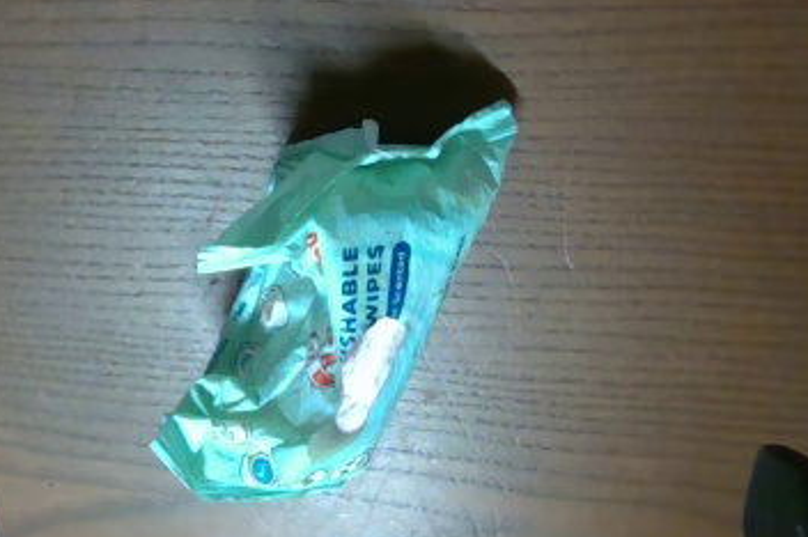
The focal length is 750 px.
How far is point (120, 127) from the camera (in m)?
0.196
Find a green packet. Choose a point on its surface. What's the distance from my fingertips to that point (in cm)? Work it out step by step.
Where the fingertips would meet: at (344, 530), depth ~ 9.5 cm
Green packet: at (356, 235), depth ~ 15.6 cm
Forward = object depth - fingertip depth = 15.6 - 9.5 = 6.1 cm
Right of the fingertips ~ 0.2 cm
Down from the fingertips ~ -3.9 cm
Total distance = sqrt(forward**2 + right**2 + down**2) = sqrt(6.1**2 + 0.2**2 + (-3.9)**2) = 7.2 cm
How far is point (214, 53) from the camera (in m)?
0.185
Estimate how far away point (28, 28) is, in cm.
18.6
